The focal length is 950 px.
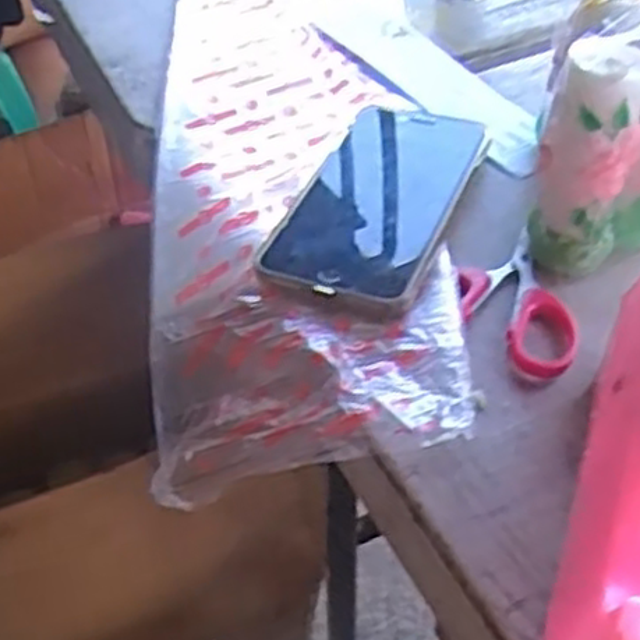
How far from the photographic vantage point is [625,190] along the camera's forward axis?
1.479ft

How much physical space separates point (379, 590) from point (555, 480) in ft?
2.612

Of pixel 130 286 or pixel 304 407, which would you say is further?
pixel 130 286

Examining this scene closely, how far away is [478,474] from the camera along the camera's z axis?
394 millimetres

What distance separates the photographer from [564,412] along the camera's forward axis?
416mm

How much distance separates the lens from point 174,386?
45.9cm

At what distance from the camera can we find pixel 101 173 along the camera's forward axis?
111.7 centimetres

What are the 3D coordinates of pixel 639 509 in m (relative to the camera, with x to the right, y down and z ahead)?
(0.101, 0.060, 0.304)

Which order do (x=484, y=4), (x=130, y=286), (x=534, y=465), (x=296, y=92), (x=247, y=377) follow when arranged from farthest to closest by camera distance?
(x=130, y=286) > (x=484, y=4) > (x=296, y=92) > (x=247, y=377) > (x=534, y=465)

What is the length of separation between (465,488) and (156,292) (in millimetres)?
189

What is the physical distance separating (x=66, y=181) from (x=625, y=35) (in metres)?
0.816

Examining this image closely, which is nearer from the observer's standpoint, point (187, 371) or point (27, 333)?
point (187, 371)

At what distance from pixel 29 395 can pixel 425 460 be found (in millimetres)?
472

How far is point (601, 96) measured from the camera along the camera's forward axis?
0.406m

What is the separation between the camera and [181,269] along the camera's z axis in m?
0.489

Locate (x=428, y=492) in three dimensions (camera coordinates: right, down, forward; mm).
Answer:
(44, 70, 389)

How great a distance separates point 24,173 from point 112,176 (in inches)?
4.04

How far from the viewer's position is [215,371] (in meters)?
0.452

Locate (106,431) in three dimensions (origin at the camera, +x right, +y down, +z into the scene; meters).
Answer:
(-0.183, 0.095, 0.821)

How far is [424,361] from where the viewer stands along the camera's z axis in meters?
0.418

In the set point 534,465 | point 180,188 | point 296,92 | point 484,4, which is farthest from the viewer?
point 484,4

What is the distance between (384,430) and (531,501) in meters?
0.065

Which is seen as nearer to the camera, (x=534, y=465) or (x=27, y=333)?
(x=534, y=465)
